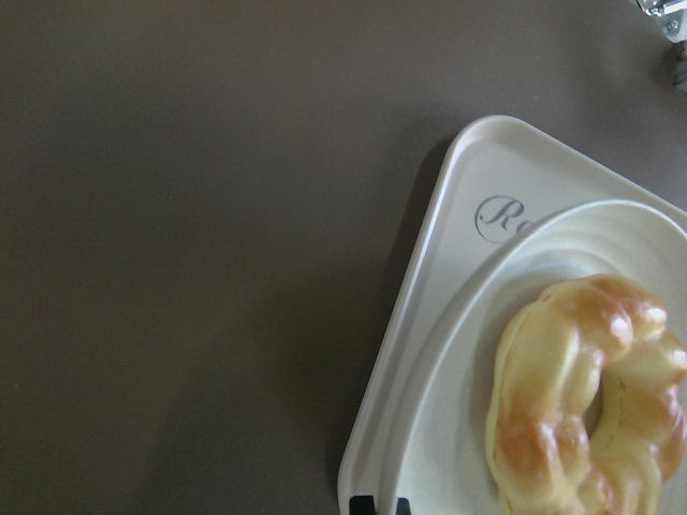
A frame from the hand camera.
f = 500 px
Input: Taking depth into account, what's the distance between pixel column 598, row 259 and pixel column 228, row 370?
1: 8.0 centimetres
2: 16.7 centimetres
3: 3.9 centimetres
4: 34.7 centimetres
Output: 2
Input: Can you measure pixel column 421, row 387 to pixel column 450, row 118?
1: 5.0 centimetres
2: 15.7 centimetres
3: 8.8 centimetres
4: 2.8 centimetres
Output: 2
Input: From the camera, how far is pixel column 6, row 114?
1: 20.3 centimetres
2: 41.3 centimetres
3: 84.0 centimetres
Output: 1
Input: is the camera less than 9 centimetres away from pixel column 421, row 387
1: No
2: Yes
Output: 1
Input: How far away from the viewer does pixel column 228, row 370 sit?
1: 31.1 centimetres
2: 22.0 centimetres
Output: 2
